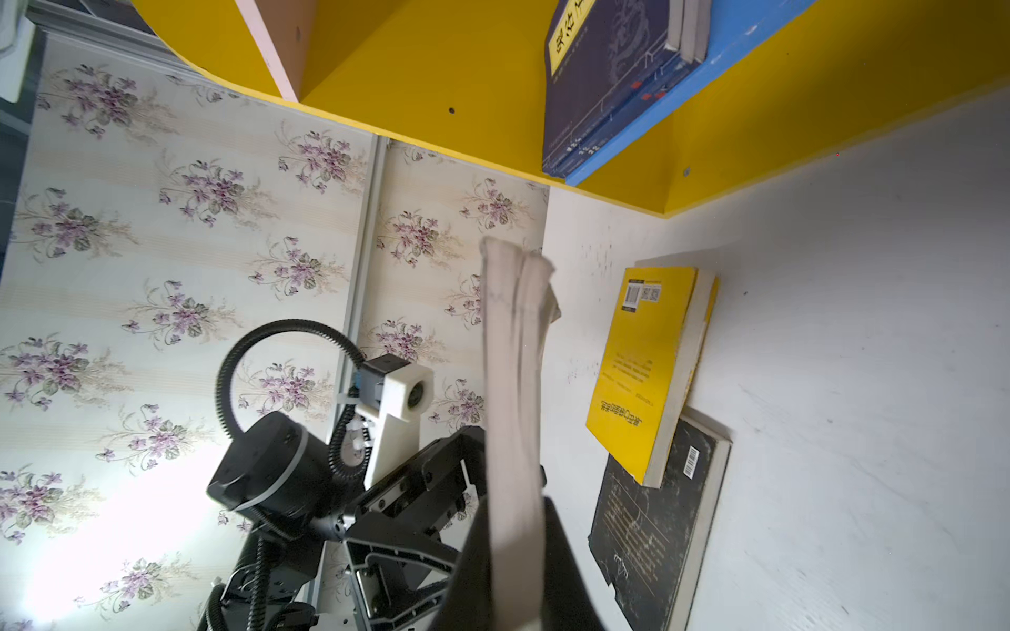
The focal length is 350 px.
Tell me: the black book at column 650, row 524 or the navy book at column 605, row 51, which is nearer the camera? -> The navy book
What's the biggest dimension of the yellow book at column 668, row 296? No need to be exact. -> 21 centimeters
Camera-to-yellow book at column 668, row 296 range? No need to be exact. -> 38 centimeters
